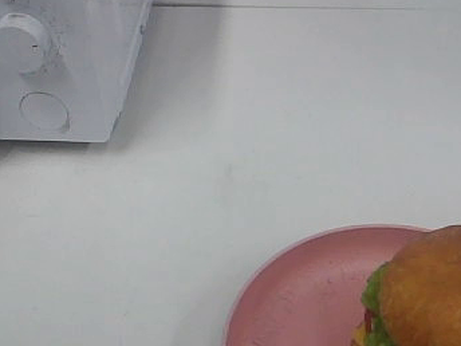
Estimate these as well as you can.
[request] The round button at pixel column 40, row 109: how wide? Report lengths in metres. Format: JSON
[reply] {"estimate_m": 0.034}
